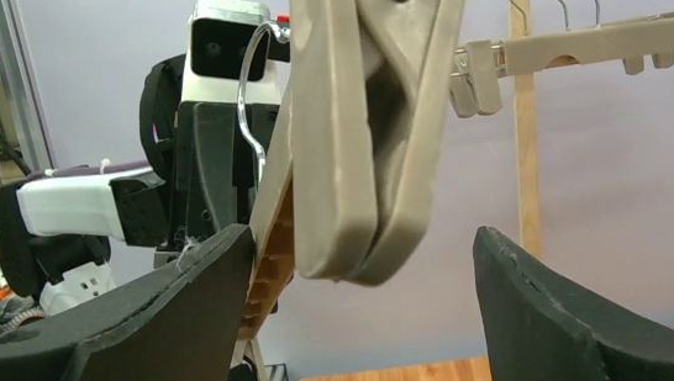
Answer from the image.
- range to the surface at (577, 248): 807 millimetres
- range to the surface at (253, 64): 307 millimetres
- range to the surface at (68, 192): 505 millimetres
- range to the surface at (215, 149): 281 millimetres
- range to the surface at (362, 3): 77 millimetres
